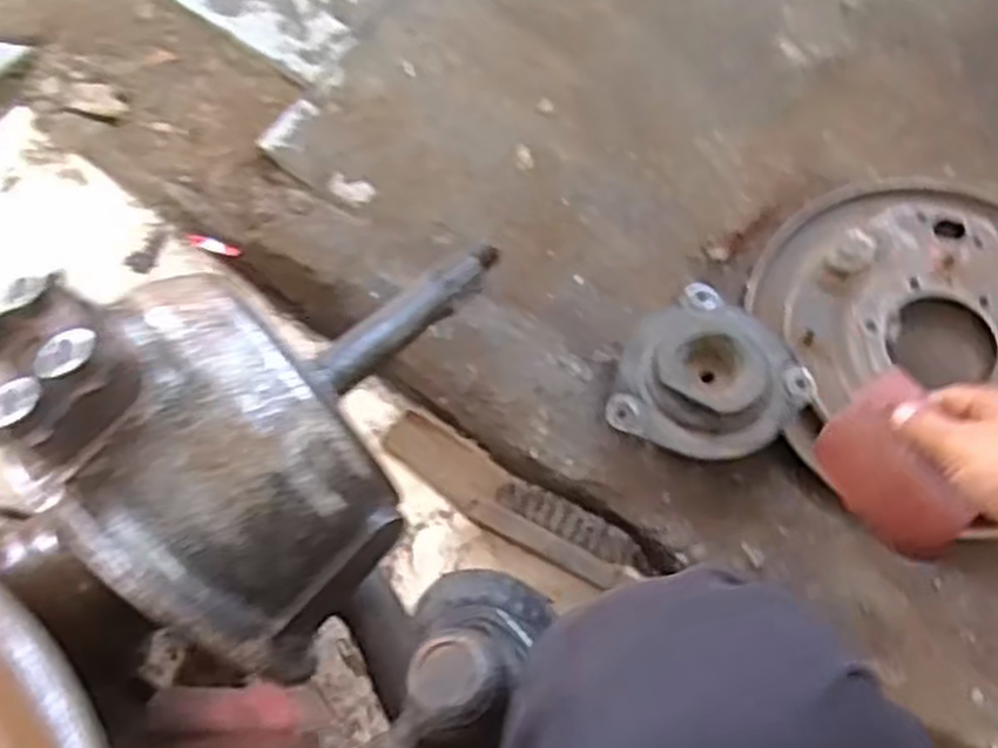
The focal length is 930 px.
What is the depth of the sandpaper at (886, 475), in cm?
55.2
